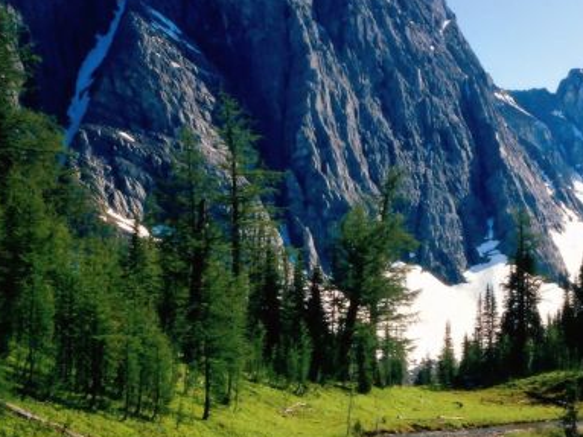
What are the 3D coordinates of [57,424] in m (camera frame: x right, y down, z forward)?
(-12.21, 10.91, 38.67)

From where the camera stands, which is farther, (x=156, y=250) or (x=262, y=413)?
(x=156, y=250)

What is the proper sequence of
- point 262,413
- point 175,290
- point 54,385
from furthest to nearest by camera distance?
point 175,290, point 262,413, point 54,385

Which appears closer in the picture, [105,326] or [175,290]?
[105,326]

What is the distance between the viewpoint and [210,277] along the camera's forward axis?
2247 inches

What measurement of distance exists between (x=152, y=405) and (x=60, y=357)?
21.8 ft

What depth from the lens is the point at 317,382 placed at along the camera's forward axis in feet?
259

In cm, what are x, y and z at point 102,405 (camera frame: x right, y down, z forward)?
(-1131, 1147, 4421)

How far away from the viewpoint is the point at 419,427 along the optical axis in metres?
69.0

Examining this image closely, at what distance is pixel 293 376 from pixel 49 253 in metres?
31.6

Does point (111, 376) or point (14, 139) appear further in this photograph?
point (14, 139)

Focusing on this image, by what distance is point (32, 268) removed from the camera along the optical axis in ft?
162

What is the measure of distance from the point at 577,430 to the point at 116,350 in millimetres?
39103

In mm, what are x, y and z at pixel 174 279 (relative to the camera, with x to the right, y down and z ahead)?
(-10791, 5755, 67173)

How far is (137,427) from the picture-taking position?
42.9 metres

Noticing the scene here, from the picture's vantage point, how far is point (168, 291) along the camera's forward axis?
67733 millimetres

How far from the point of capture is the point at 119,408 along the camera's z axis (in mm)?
44625

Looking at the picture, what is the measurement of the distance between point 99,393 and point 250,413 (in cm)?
1312

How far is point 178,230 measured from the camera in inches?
2534

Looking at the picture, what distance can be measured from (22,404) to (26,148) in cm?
2895

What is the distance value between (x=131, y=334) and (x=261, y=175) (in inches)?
1000

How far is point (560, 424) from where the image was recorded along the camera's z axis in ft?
222

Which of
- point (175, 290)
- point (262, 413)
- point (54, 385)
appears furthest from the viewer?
point (175, 290)
